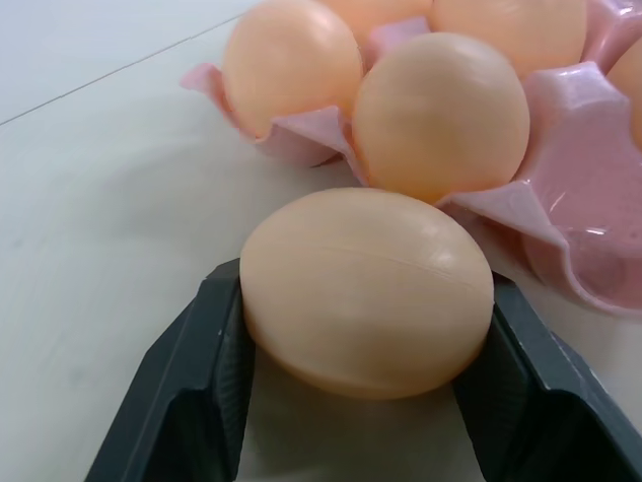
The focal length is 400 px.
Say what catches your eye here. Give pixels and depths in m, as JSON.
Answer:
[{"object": "neighbour egg", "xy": [439, 115], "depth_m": 0.081}]

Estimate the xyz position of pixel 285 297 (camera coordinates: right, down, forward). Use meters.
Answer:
(-0.006, 0.010, 0.070)

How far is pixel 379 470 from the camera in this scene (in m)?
0.077

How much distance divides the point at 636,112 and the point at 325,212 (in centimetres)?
8.3

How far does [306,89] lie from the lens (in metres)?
0.098

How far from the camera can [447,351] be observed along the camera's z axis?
0.066m

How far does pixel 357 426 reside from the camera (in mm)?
81

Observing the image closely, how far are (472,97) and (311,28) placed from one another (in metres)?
0.042

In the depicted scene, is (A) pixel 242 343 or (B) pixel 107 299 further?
(B) pixel 107 299

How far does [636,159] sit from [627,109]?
1.2 centimetres

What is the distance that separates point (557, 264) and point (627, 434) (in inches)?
1.39

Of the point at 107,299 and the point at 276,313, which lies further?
the point at 107,299

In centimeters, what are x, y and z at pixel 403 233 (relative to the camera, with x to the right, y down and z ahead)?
(1.4, -0.1, 7.1)

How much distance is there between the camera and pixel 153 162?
0.440 feet

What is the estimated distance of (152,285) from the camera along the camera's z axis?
105 millimetres

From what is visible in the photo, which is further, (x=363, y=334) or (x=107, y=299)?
(x=107, y=299)

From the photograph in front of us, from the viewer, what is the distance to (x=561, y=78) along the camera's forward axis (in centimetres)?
9.3

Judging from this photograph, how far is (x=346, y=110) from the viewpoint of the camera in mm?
101
